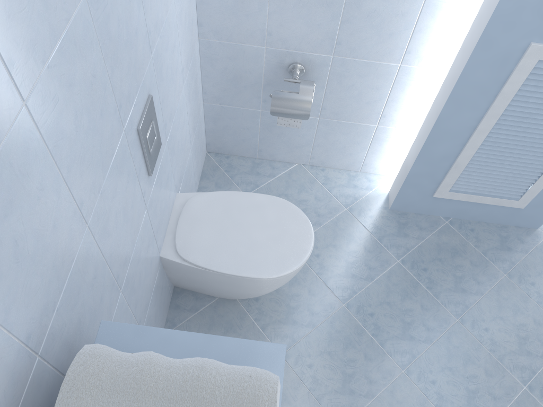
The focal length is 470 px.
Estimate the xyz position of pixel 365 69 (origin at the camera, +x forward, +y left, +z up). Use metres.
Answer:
(1.78, -0.36, 0.51)

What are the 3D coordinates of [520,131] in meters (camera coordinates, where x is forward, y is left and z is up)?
(1.69, -0.90, 0.26)

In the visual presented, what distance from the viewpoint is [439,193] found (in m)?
2.04

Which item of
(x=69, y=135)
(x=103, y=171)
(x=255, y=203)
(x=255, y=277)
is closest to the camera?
(x=69, y=135)

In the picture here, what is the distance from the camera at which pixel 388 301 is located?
76.8 inches

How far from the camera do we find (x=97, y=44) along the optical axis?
0.86m

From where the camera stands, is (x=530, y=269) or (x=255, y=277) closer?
(x=255, y=277)

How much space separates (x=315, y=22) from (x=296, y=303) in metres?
1.08

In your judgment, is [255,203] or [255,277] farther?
[255,203]

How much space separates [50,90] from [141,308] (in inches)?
34.6

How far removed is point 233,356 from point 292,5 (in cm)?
120

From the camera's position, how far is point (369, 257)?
206 centimetres

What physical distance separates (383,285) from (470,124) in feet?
2.42

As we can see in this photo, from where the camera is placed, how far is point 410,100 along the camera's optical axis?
74.4 inches

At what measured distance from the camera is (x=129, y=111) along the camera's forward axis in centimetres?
108

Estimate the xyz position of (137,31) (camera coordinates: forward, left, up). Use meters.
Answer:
(1.06, 0.30, 0.39)

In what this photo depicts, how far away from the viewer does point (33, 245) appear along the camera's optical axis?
28.2 inches

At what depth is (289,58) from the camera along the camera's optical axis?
5.85 ft

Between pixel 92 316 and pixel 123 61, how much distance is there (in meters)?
0.55

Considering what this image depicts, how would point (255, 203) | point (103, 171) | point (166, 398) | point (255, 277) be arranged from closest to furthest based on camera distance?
1. point (166, 398)
2. point (103, 171)
3. point (255, 277)
4. point (255, 203)

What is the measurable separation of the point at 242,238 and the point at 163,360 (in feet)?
2.95

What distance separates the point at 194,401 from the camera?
70 centimetres

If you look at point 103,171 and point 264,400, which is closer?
point 264,400
